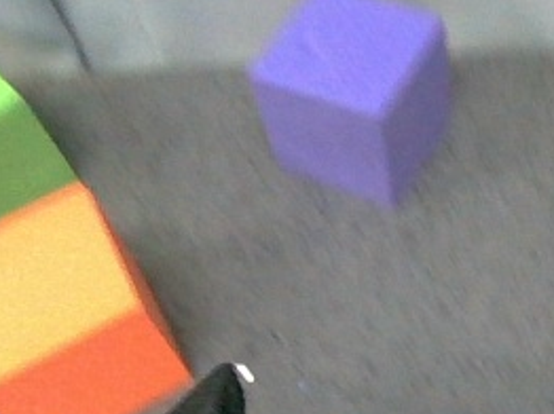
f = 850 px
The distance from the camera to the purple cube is 33.8 cm.
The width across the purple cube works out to 8.6 cm.
